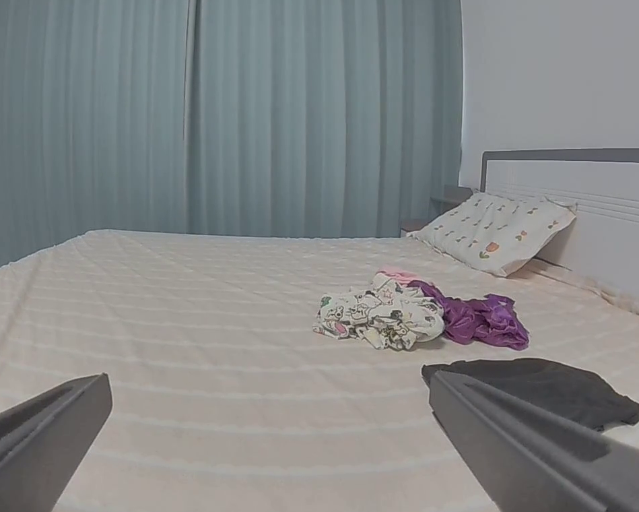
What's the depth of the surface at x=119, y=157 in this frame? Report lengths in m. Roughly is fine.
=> ~1.80 m
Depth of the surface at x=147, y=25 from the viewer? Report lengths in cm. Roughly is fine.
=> ~161 cm
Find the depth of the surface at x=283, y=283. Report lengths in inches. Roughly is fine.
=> ~42 in
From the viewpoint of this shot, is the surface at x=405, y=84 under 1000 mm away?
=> no
